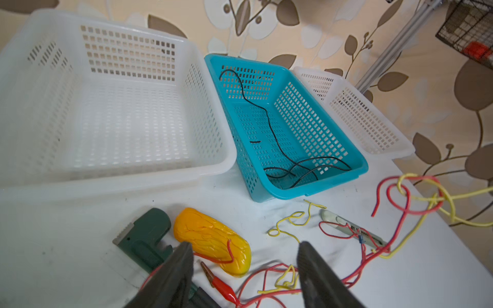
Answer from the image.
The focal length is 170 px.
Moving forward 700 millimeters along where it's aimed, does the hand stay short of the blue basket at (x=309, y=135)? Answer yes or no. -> no
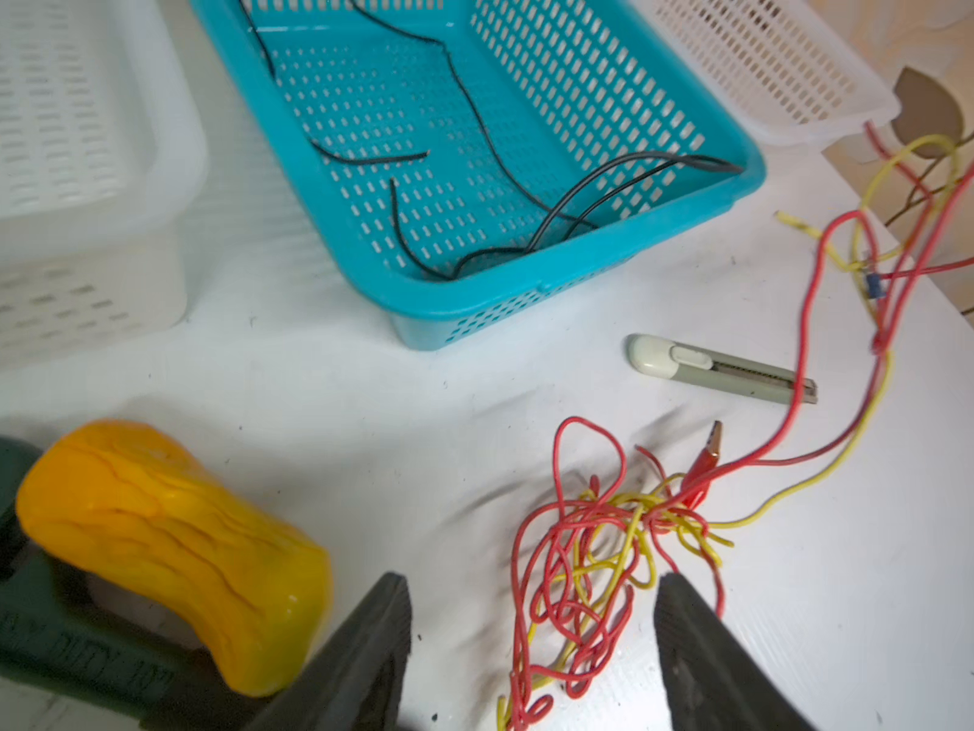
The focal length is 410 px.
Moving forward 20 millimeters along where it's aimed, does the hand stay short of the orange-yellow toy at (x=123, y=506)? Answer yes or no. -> yes
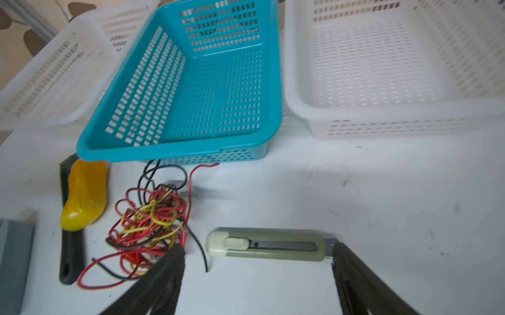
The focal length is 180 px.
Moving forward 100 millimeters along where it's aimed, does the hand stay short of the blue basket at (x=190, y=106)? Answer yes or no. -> yes
